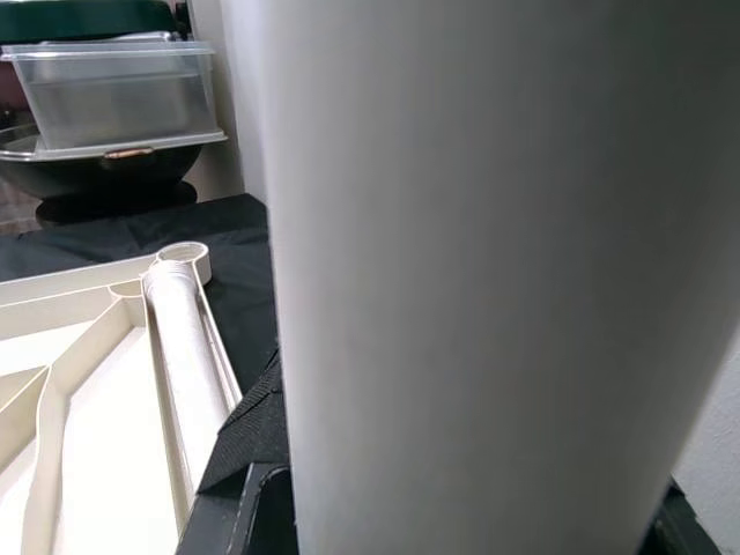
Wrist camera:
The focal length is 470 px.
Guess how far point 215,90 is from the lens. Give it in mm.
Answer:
762 mm.
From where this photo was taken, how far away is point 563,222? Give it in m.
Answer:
0.040 m.
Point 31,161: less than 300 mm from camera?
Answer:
No.
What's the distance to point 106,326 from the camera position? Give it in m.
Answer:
0.414 m.
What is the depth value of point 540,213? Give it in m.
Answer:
0.040 m.
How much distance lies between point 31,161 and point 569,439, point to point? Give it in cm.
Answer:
83.7 cm.
